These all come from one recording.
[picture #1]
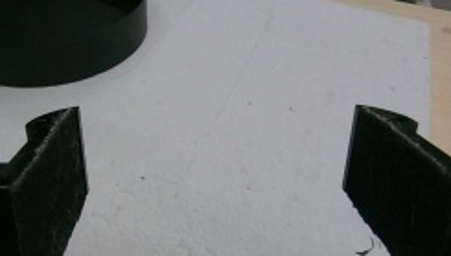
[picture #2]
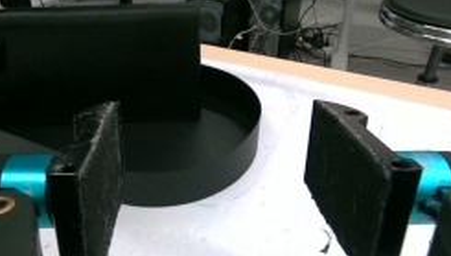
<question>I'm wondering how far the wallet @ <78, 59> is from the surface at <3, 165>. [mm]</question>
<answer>228 mm</answer>
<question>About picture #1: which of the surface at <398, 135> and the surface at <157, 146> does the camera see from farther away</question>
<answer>the surface at <157, 146></answer>
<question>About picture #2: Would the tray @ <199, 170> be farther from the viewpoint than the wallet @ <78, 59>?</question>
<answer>no</answer>
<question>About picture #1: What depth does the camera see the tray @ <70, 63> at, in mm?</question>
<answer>249 mm</answer>
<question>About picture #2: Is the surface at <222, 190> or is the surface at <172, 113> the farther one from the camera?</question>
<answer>the surface at <172, 113></answer>
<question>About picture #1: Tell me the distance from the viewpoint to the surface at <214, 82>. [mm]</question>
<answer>274 mm</answer>
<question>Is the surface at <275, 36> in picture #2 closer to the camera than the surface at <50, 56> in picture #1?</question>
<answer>no</answer>
